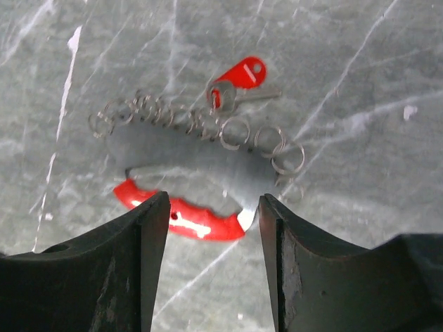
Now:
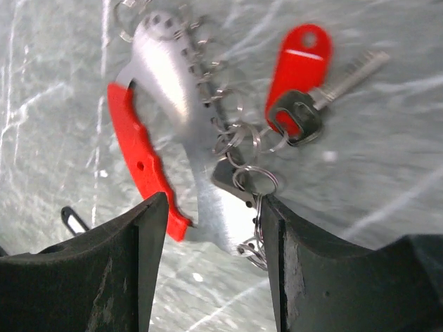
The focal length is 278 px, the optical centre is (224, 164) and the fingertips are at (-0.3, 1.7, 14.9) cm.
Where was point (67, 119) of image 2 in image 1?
[13, 171]
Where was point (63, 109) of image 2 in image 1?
[9, 162]
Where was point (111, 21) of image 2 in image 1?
[70, 100]
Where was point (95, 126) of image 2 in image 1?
[44, 177]
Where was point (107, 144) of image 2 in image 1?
[55, 191]
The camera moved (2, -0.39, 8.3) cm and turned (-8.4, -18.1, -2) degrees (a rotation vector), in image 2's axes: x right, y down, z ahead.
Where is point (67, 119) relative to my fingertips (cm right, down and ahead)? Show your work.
In image 1: (13, 171)
Lens distortion: small
Corrected for the turn = (13, 171) rotated by (8.4, 18.1, 2) degrees = (127, 127)
Shift in x = 127 - 67 = 60 px
Pixels from centre = 127 - 224 = -97 px
Depth = (focal length * move right - pixels from centre * move ahead) / shift = (278 * 2 - (-97) * 8.3) / 60 = (556 - (-805.1)) / 60 = 1361.1 / 60 = 22.7 cm
Right of the camera ~ -13.0 cm
Down from the camera ~ -3.8 cm
Offset = (right, down, depth) - fingertips = (-13.0, -3.8, 22.7) - (-0.3, 1.7, 14.9) = (-12.7, -5.5, 7.8) cm
Is that point where the fingertips would close? no
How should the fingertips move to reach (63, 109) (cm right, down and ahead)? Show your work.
In image 1: (9, 162)
Lens distortion: small
Corrected for the turn = (9, 162) rotated by (8.4, 18.1, 2) degrees = (124, 119)
Shift in x = 124 - 63 = 61 px
Pixels from centre = 124 - 224 = -100 px
Depth = (focal length * move right - pixels from centre * move ahead) / shift = (278 * 2 - (-100) * 8.3) / 61 = (556 - (-830)) / 61 = 1386 / 61 = 22.7 cm
Right of the camera ~ -13.3 cm
Down from the camera ~ -4.6 cm
Offset = (right, down, depth) - fingertips = (-13.3, -4.6, 22.7) - (-0.3, 1.7, 14.9) = (-13.0, -6.3, 7.8) cm
Is that point where the fingertips would close? no
